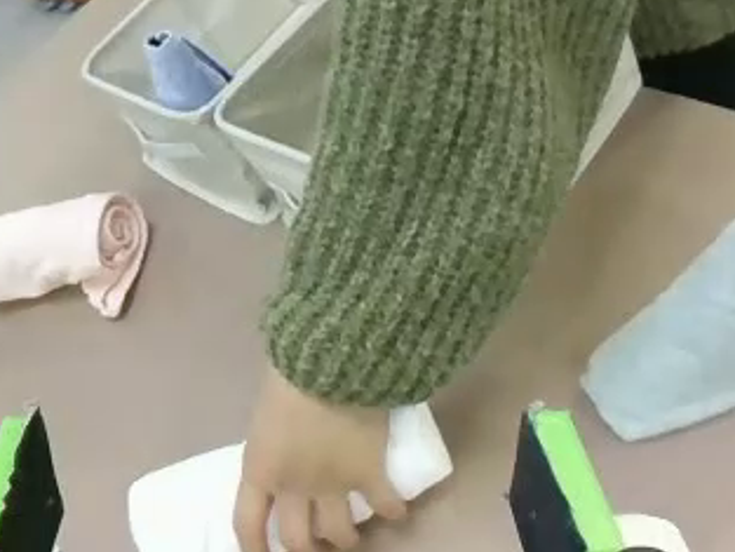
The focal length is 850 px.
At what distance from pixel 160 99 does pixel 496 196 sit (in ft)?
1.371

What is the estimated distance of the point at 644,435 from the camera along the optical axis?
522 millimetres

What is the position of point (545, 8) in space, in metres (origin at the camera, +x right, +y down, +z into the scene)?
(0.083, -0.120, 0.370)

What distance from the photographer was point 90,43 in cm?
111.3

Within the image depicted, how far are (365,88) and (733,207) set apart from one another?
1.150 ft

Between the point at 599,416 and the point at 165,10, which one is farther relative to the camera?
the point at 165,10

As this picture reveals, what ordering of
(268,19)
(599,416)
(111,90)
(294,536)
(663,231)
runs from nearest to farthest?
(294,536) → (599,416) → (663,231) → (111,90) → (268,19)

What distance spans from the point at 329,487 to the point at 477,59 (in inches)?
10.11

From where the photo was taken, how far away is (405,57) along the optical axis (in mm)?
370

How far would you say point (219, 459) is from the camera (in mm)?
547

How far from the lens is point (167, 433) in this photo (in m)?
0.666

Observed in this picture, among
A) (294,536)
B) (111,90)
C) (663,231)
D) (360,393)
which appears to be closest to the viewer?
(360,393)

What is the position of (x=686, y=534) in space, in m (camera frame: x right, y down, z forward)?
(0.196, 0.158, 0.481)

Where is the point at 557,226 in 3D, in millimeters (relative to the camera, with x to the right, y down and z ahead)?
(147, -36, 649)

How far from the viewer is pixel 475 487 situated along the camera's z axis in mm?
550

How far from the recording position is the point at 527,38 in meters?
0.368

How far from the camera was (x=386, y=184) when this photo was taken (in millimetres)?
389

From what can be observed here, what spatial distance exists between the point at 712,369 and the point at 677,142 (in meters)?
0.238

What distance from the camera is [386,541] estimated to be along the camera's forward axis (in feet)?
1.803

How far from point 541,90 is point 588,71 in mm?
37

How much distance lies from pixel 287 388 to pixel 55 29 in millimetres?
3181

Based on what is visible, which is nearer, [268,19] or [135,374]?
[135,374]

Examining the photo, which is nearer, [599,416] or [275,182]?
[599,416]
